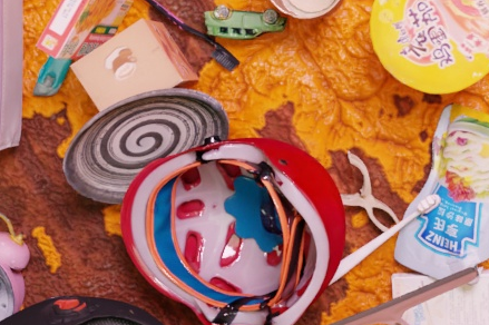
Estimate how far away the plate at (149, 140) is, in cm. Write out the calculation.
Opposite edges: (68, 183), (210, 96)
Actual span across the view ≈ 17.6 cm
Apparent span = √((210 - 68)² + (183 - 96)²) = 167 px
Focal length ≈ 1020 px
Depth = focal length · actual span / apparent span = 1020 · 17.6 / 167 = 107.5 cm
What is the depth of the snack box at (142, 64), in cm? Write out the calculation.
Opposite edges: (92, 101), (177, 44)
Actual span across the view ≈ 11.0 cm
Apparent span = √((177 - 92)² + (101 - 44)²) = 102 px
Depth = focal length · actual span / apparent span = 1020 · 11.0 / 102 = 110.0 cm
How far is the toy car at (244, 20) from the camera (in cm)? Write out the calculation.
Opposite edges: (204, 20), (285, 26)
Actual span across the view ≈ 8.8 cm
Apparent span = √((285 - 204)² + (26 - 20)²) = 81 px
Depth = focal length · actual span / apparent span = 1020 · 8.8 / 81 = 110.8 cm
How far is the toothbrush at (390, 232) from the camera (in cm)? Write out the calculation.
Opposite edges: (334, 274), (439, 196)
Actual span across the view ≈ 14.5 cm
Apparent span = √((439 - 334)² + (274 - 196)²) = 131 px
Depth = focal length · actual span / apparent span = 1020 · 14.5 / 131 = 112.9 cm
